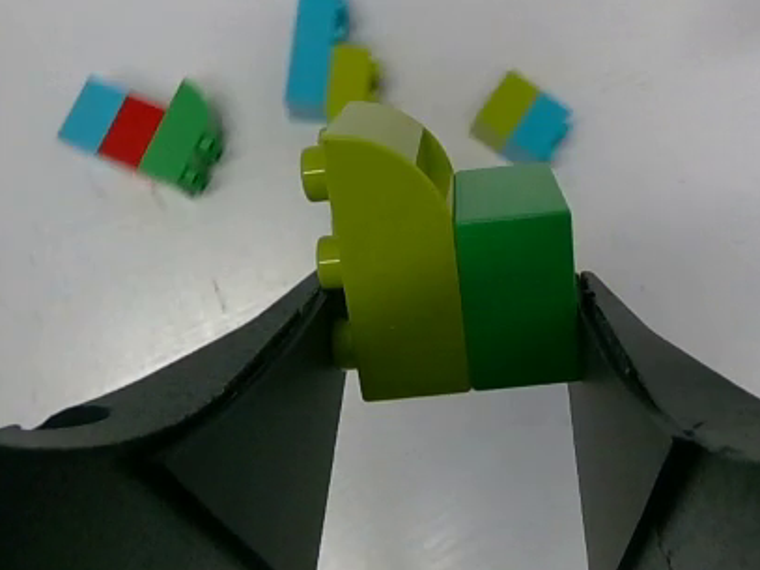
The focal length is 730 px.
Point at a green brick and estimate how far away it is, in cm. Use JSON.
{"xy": [514, 236], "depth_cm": 11.8}
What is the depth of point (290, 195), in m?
0.367
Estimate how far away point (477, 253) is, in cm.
11.9
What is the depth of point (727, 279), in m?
0.393
